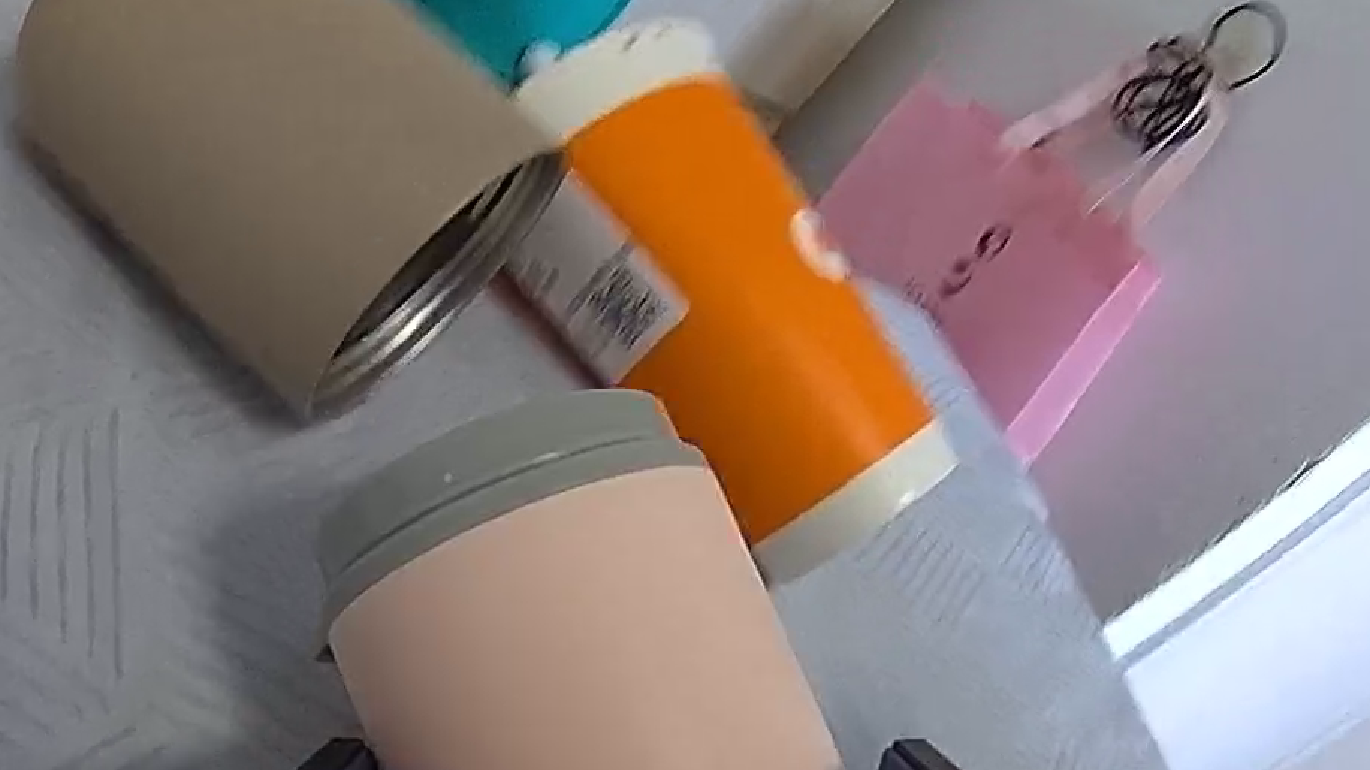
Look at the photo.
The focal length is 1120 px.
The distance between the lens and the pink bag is 36.3 inches.
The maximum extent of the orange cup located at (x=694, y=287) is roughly 5.4 inches.
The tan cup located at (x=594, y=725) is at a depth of 5.2 inches.
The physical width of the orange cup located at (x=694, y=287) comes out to 2.6 inches.
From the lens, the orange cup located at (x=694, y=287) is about 10.2 inches away.
